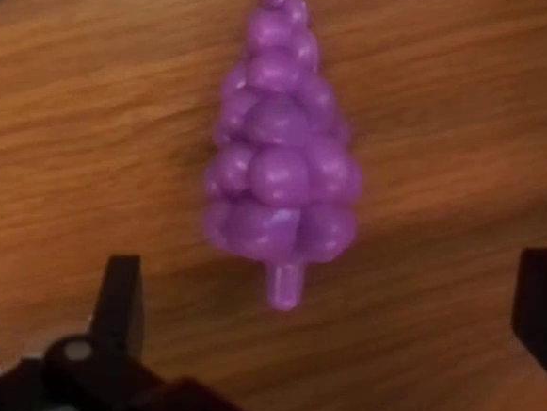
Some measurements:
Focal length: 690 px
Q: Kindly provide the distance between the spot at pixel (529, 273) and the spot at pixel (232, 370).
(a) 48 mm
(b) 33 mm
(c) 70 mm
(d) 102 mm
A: d
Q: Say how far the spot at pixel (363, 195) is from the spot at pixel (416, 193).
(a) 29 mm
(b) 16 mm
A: b
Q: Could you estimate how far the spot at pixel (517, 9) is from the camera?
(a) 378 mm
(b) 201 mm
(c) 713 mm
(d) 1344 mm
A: b
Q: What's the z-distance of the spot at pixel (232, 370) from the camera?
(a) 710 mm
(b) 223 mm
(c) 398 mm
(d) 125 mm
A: b
